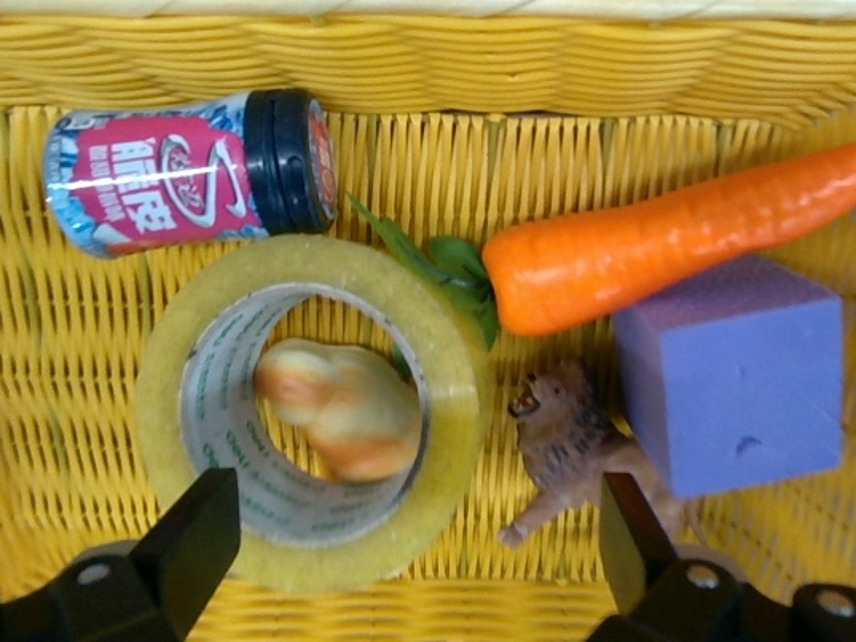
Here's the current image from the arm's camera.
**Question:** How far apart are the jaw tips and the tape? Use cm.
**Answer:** 5.1 cm

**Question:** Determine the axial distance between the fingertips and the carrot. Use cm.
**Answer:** 4.6 cm

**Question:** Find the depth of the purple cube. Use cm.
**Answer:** 19.7 cm

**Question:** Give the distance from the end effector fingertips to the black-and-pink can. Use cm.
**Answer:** 11.5 cm

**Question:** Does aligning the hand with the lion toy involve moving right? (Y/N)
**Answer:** Y

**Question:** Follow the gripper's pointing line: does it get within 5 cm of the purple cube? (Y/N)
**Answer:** N

